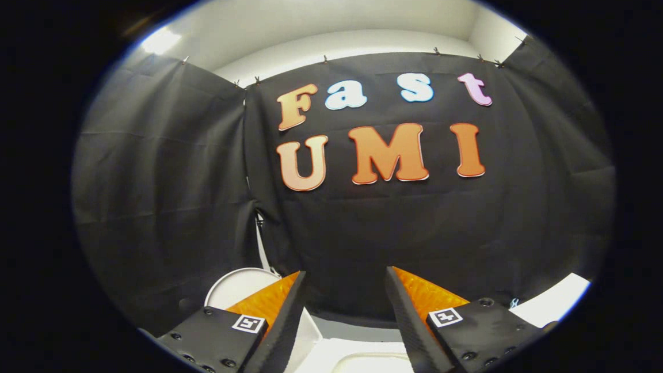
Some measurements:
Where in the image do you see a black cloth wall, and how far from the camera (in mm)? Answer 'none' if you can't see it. column 373, row 224, 965 millimetres
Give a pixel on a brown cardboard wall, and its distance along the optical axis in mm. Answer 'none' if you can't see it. none
